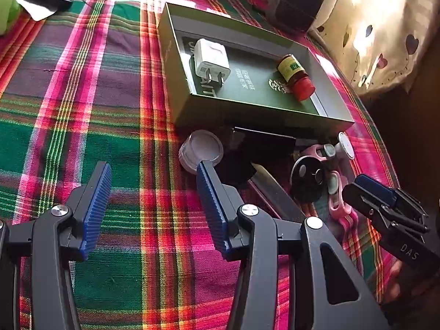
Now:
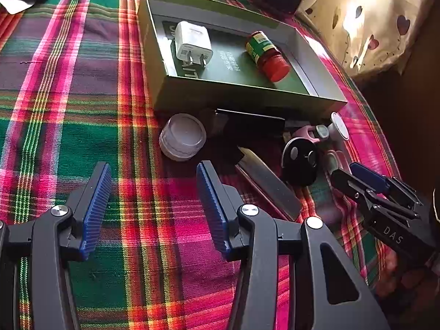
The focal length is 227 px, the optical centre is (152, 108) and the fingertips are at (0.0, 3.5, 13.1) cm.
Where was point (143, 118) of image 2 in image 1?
[164, 132]
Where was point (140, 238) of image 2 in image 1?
[158, 246]
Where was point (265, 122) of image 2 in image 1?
[278, 140]
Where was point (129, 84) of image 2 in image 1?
[151, 99]
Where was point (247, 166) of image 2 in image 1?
[259, 181]
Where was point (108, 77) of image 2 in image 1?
[130, 90]
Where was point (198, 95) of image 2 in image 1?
[217, 112]
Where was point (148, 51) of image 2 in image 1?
[170, 67]
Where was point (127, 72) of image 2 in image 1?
[149, 86]
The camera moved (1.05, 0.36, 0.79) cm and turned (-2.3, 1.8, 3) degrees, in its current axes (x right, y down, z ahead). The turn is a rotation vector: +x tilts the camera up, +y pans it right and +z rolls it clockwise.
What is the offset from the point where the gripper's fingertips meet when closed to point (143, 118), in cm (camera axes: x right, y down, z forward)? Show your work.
In image 1: (164, 132)
Lens distortion: small
Without the rotation = (164, 132) rotated by (2.3, -1.8, -3) degrees = (158, 122)
Shift in x = 158 − 143 = 15 px
Pixels from centre = 158 − 152 = 6 px
Depth = (focal length × move right − pixels from centre × move ahead) / shift = (227 × 1.05 − 6 × 0.79) / 15 = (238.35 − 4.74) / 15 = 233.61 / 15 = 15.6 cm
Right of the camera = (x − centre x) × depth / focal length = (143 − 152) × 15.6 / 227 = -0.6 cm
Down from the camera = (y − centre y) × depth / focal length = (118 − 108) × 15.6 / 227 = 0.7 cm
Offset = (right, down, depth) − fingertips = (-0.6, 0.7, 15.6) − (0.0, 3.5, 13.1) = (-0.6, -2.8, 2.5) cm
If I closed now, would that point be between the fingertips? no
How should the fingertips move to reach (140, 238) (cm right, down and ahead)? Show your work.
In image 1: (158, 246)
Lens distortion: too large to triangulate
Estimated depth ≈ 11.1 cm
Right of the camera ≈ -0.6 cm
Down from the camera ≈ 7.2 cm
Offset = (right, down, depth) − fingertips = (-0.6, 7.2, 11.1) − (0.0, 3.5, 13.1) = (-0.6, 3.7, -2.0) cm
If I closed now, would that point be between the fingertips? no
